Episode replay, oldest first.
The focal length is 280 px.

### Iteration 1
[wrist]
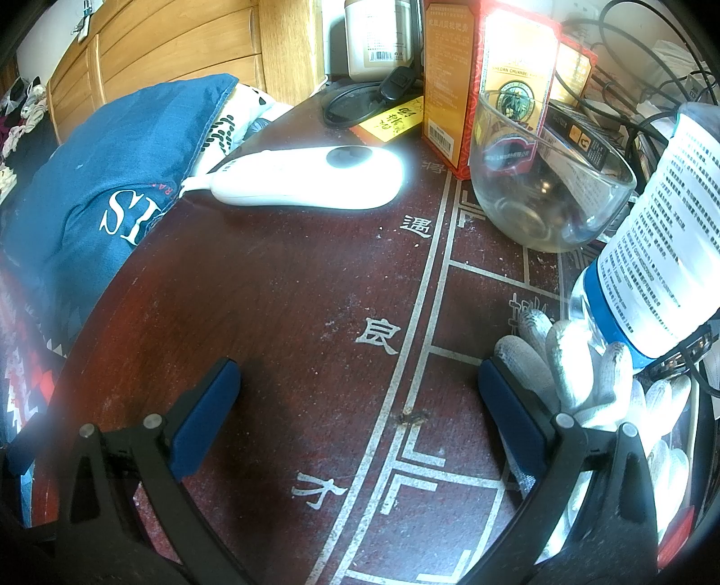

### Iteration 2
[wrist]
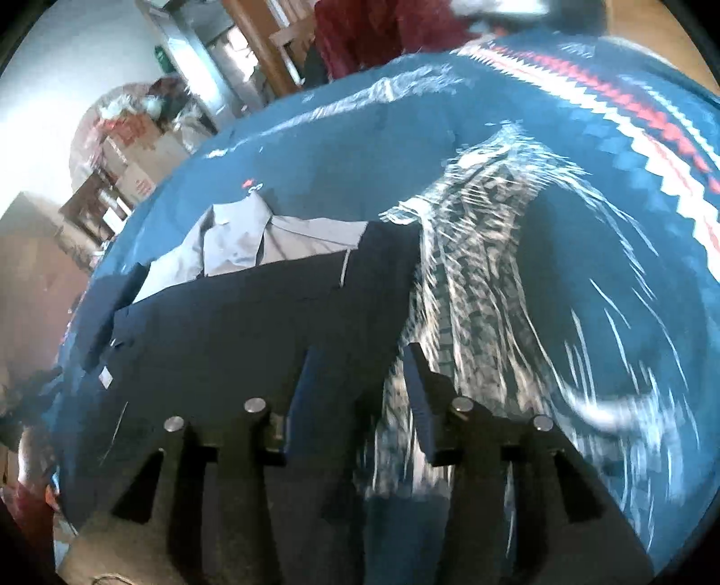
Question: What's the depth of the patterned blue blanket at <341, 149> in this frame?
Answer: 36.7 cm

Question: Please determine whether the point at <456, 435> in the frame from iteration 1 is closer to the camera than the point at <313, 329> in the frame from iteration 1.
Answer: yes

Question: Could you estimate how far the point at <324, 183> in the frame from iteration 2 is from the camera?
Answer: 31.7 cm

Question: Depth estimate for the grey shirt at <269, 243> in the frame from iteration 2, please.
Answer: 27.3 cm

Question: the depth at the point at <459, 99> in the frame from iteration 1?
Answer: 14.5 cm

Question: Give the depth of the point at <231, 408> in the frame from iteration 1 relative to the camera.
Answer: 10.4 cm

